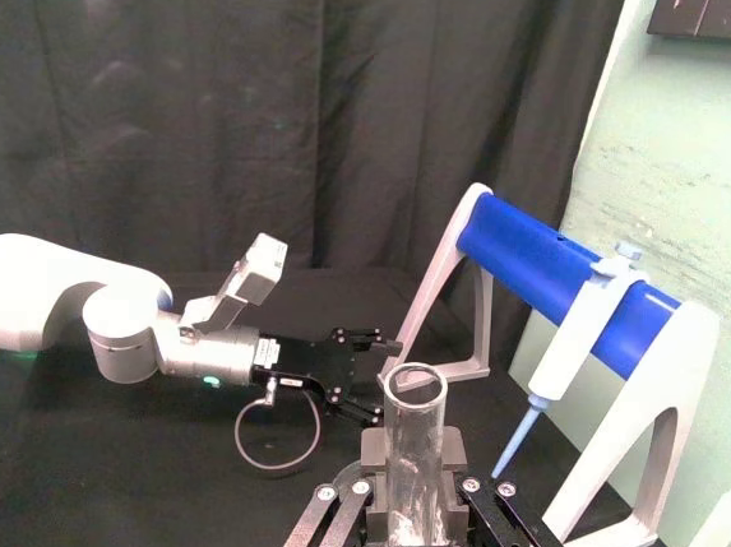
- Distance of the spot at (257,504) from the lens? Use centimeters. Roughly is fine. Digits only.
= 47
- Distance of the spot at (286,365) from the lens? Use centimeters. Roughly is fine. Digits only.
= 48
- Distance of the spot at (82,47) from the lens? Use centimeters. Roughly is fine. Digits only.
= 70
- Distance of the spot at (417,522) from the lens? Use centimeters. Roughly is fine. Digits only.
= 14
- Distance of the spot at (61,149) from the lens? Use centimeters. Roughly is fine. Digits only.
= 75
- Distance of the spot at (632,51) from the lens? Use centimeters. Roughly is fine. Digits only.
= 82
